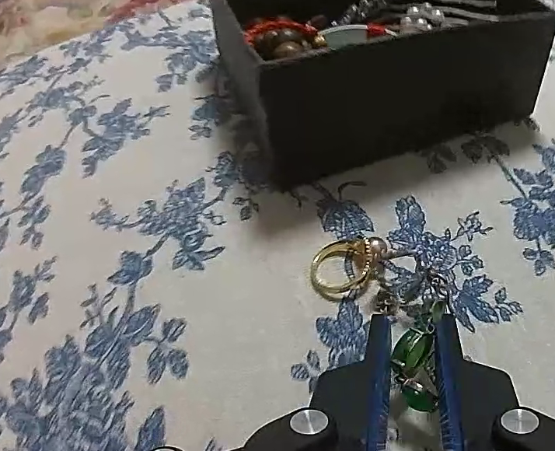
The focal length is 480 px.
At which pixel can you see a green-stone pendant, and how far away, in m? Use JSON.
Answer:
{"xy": [413, 352], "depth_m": 0.120}

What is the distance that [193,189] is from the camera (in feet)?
0.639

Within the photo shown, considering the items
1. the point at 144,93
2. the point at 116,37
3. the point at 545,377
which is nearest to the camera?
the point at 545,377

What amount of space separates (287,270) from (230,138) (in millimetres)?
78

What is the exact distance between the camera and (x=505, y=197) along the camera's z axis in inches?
6.67

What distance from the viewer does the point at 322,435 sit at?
0.077 metres

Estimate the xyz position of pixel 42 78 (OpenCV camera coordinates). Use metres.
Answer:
(-0.164, -0.092, 0.284)

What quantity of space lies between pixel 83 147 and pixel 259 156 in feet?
0.311

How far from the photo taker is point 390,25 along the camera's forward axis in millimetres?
237

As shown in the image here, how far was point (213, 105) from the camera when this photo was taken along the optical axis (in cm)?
23.2

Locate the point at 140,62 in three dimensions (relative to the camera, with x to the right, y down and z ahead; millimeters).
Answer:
(-88, -96, 273)

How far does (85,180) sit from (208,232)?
75mm

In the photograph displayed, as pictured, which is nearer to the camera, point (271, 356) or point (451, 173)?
point (271, 356)

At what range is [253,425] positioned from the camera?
0.425ft

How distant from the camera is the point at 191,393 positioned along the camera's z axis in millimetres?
139

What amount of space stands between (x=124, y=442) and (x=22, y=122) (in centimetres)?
20.3

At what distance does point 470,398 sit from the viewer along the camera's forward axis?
0.081m

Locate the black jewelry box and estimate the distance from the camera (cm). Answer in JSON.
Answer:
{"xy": [337, 86], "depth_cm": 15.6}

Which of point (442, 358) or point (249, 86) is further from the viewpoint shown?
point (249, 86)

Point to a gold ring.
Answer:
(339, 267)
